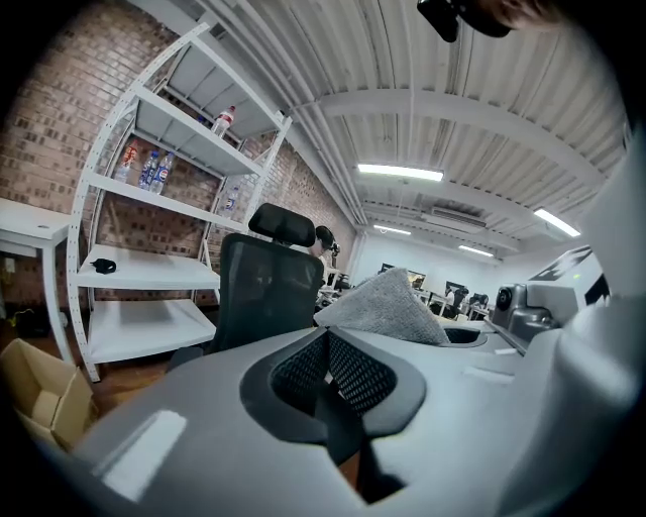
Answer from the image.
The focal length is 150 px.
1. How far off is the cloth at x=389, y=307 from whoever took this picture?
The cloth at x=389, y=307 sits 0.10 meters from the camera.
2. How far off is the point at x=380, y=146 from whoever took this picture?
The point at x=380, y=146 sits 2.19 meters from the camera.
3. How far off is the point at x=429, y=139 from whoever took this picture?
The point at x=429, y=139 sits 1.63 meters from the camera.
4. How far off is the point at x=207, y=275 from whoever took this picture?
The point at x=207, y=275 sits 0.94 meters from the camera.
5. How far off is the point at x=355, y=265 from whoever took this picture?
The point at x=355, y=265 sits 5.60 meters from the camera.
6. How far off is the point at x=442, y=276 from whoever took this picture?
The point at x=442, y=276 sits 0.80 meters from the camera.
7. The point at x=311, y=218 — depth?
The distance from the camera to the point at x=311, y=218 is 2.99 meters.
